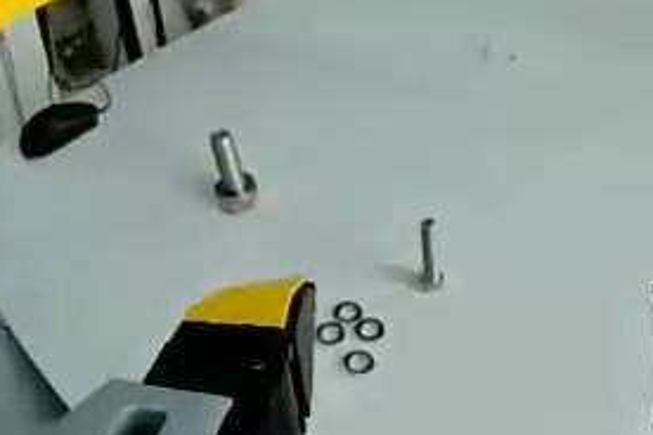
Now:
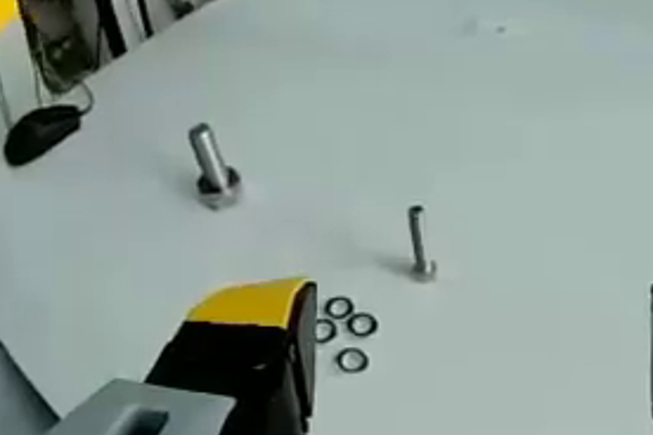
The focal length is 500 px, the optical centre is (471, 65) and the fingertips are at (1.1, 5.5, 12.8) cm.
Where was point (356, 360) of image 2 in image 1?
[363, 362]
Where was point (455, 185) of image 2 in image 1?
[464, 202]
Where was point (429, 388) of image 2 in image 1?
[433, 393]
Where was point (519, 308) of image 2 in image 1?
[522, 320]
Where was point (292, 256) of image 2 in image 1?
[302, 263]
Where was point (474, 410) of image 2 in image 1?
[476, 415]
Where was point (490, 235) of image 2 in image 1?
[497, 250]
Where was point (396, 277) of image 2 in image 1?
[403, 285]
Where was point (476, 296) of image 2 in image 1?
[483, 308]
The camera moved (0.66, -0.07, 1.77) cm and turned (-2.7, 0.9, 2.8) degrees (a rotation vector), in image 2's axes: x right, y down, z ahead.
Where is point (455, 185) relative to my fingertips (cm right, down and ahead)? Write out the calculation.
In image 1: (464, 202)
Lens distortion: small
With the camera's turn undone = (464, 202) rotated by (2.7, -0.9, -2.8) degrees = (462, 177)
Parallax in y = 177 - 185 = -8 px, too small to triangulate
Depth ≈ 39.0 cm
Right of the camera ≈ -1.3 cm
Down from the camera ≈ 9.6 cm
From the fingertips = (right, down, depth) - fingertips = (-1.3, 9.6, 39.0) - (1.1, 5.5, 12.8) = (-2.4, 4.1, 26.2) cm
Would the fingertips close on that exact spot? no
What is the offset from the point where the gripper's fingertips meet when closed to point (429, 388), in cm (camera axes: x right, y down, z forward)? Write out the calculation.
In image 1: (433, 393)
Lens distortion: too large to triangulate
Depth ≈ 23.6 cm
Right of the camera ≈ -2.4 cm
Down from the camera ≈ 18.1 cm
From the fingertips = (right, down, depth) - fingertips = (-2.4, 18.1, 23.6) - (1.1, 5.5, 12.8) = (-3.5, 12.6, 10.8) cm
Would the fingertips close on that exact spot? no
